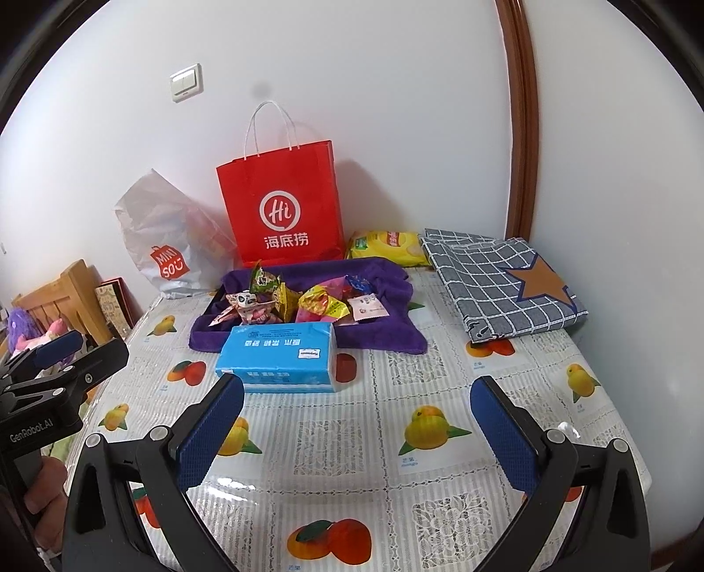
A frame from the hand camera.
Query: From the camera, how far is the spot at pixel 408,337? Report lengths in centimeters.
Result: Maybe 38.4 centimeters.
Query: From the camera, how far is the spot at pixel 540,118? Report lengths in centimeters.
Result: Maybe 41.4 centimeters.
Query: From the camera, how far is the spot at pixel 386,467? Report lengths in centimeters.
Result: Maybe 24.6 centimeters.
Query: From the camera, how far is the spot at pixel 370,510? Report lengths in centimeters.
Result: Maybe 20.8 centimeters.
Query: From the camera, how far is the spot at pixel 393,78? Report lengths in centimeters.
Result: Maybe 44.4 centimeters.
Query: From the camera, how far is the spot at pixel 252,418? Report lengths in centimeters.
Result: Maybe 30.9 centimeters.
